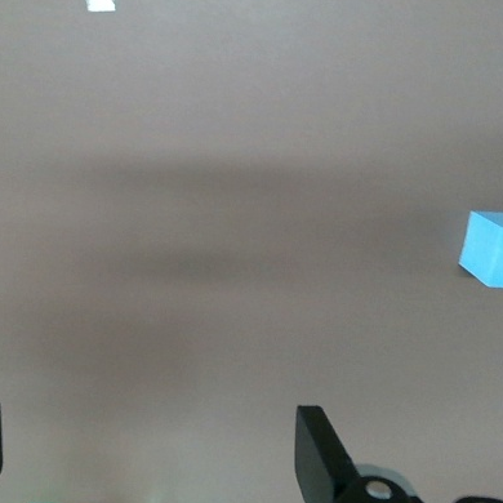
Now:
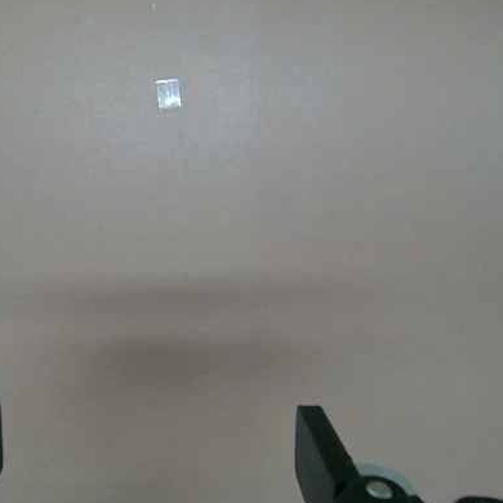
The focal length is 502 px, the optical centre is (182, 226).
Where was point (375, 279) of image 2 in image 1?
[313, 210]
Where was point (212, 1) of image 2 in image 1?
out of view
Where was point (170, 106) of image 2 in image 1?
[101, 9]
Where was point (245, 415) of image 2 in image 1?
[174, 334]
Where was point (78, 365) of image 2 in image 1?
[9, 279]
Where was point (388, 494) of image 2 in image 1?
on the gripper
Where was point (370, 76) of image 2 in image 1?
out of view
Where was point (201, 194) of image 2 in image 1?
[133, 111]
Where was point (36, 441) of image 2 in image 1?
out of view
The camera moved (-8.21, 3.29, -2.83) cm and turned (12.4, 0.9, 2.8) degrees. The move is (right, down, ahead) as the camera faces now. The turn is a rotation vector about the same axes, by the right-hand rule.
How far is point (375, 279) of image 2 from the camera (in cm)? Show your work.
Match in image 1: (313, 210)
Lens distortion: small
With the camera's turn undone = (313, 210) rotated by (-12.4, -0.9, -2.8) degrees = (308, 313)
Shift in x = 308 - 375 = -67 px
Pixels from centre = 308 - 182 = 126 px
Depth = (focal length × move right - pixels from centre × move ahead) / shift = (502 × (-8.21) - 126 × (-2.83)) / (-67) = (-4121.42 - (-356.58)) / (-67) = -3764.84 / (-67) = 56.2 cm
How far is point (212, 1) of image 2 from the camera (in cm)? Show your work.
Match in image 1: out of view, so can't triangulate
Depth ≈ 52.6 cm
